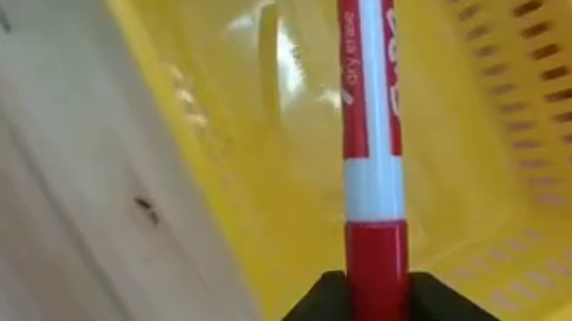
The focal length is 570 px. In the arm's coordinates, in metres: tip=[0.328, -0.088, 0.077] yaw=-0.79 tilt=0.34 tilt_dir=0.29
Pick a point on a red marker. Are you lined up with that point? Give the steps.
Red marker: pixel (373, 184)
Going straight down, the gripper lands at: (376, 288)
Error right in the picture ≈ -0.004 m
Error up in the picture ≈ 0.020 m
Picture right, in the arm's axes = (cos(yaw), sin(yaw)) = (cos(-0.79), sin(-0.79)) = (0.704, -0.710)
Picture up, in the arm's axes = (-sin(yaw), cos(yaw)) = (0.710, 0.704)
Move = error right * picture right + error up * picture up = -0.004 * (0.704, -0.710) + 0.020 * (0.710, 0.704) = (0.011, 0.017) m
Goal = tip + move = (0.328, -0.088) + (0.011, 0.017) = (0.339, -0.071) m
Length of the move = sqrt(0.011^2 + 0.017^2) = 0.02025 m
Lined up (within 0.02 m)? 0.02025 >= 0.02, so no
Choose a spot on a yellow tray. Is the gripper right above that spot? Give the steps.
Yellow tray: pixel (541, 231)
Going straight down, the gripper lands at: (376, 288)
Error right in the picture ≈ 0.081 m
Error up in the picture ≈ 0.000 m
Picture right, in the arm's axes = (cos(yaw), sin(yaw)) = (cos(-0.79), sin(-0.79)) = (0.704, -0.710)
Picture up, in the arm's axes = (-sin(yaw), cos(yaw)) = (0.710, 0.704)
Move = error right * picture right + error up * picture up = 0.081 * (0.704, -0.710) + 0.000 * (0.710, 0.704) = (0.057, -0.058) m
Goal = tip + move = (0.328, -0.088) + (0.057, -0.058) = (0.385, -0.146) m
Length of the move = sqrt(0.057^2 + (-0.058)^2) = 0.081 m
Lined up (within 0.02 m)? 0.081 >= 0.02, so no
